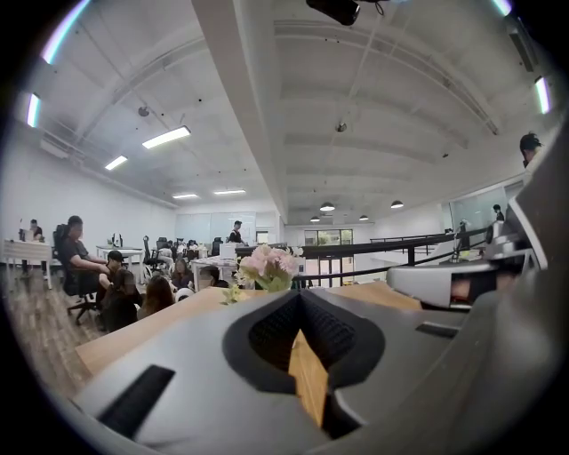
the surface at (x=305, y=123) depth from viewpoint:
2.6 meters
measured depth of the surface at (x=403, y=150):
3.1 meters
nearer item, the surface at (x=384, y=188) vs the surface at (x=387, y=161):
the surface at (x=387, y=161)
